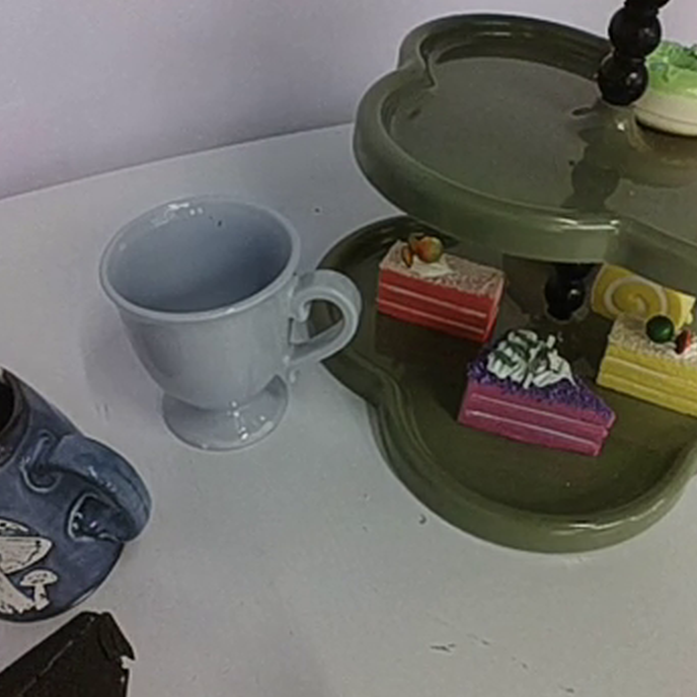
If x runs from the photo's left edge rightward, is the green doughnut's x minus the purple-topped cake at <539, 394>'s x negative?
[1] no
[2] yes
[1] no
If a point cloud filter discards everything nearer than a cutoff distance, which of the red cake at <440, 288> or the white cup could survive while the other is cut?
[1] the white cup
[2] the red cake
[2] the red cake
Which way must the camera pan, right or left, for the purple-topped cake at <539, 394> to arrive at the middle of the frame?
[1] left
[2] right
[2] right
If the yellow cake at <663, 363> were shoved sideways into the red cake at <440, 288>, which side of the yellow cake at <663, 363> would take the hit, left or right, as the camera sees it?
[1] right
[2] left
[2] left
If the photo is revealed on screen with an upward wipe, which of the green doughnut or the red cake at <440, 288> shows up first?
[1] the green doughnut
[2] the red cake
[2] the red cake
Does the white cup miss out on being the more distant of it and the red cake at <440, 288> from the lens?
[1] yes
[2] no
[1] yes
